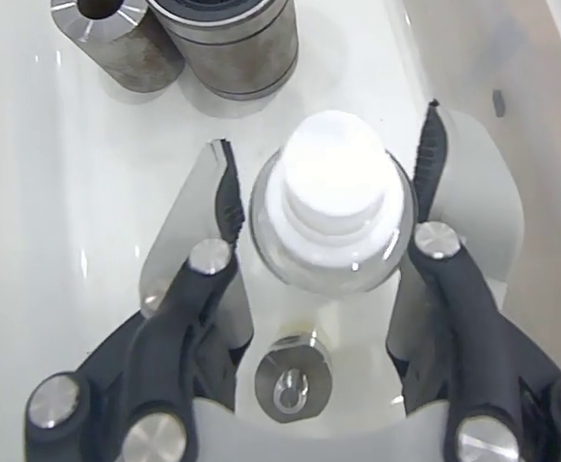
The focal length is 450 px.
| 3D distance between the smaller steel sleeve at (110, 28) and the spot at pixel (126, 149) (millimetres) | 61 |
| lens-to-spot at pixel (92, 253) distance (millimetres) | 208 |
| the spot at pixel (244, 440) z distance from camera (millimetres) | 66 |
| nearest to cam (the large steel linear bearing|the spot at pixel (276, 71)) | large steel linear bearing |
